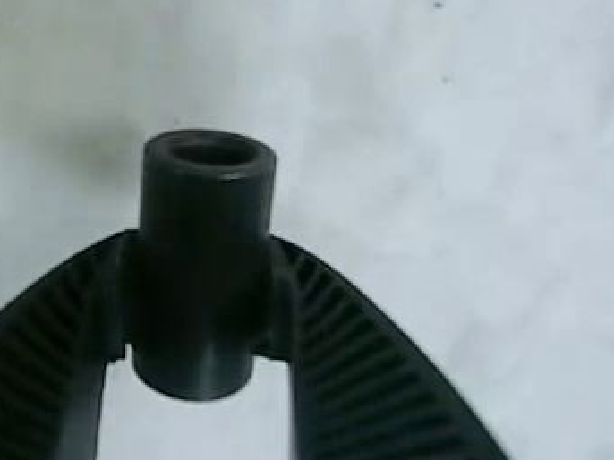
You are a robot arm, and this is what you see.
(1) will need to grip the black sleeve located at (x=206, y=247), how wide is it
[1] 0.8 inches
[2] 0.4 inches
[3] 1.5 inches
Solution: 1
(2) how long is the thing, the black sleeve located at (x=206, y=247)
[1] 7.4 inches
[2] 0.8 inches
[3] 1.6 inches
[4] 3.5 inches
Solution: 3
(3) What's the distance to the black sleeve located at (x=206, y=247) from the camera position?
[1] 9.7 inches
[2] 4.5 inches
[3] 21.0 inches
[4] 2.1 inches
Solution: 2
